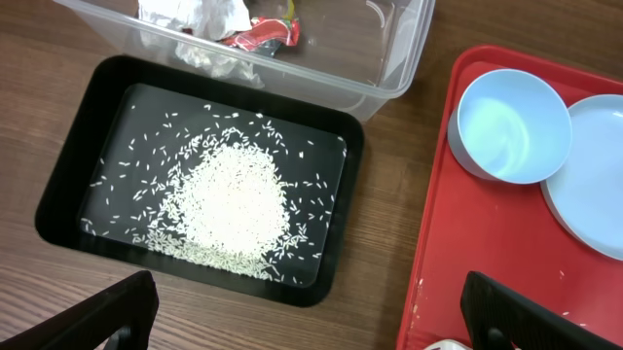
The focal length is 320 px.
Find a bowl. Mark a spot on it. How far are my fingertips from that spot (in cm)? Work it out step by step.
Where the fingertips would meet: pixel (308, 287), depth ≈ 9.5 cm
Bowl: pixel (509, 125), depth ≈ 36.0 cm
Forward = object depth - fingertip depth = 36.0 - 9.5 = 26.5 cm
Right of the fingertips ≈ 22.8 cm
Down from the fingertips ≈ -9.2 cm
Distance = √(forward² + right² + down²) = √(26.5² + 22.8² + (-9.2)²) = 36.1 cm
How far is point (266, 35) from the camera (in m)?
0.344
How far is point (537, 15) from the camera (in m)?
0.398
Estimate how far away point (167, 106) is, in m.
0.341
